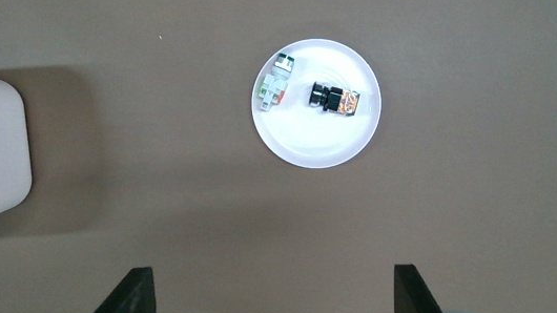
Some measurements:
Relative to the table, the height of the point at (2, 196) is seventy-six millimetres.
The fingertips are four hundred thirty-nine millimetres off the table.
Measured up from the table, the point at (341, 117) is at zero millimetres.
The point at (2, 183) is seventy-nine millimetres above the table.
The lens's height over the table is five hundred ninety-nine millimetres.
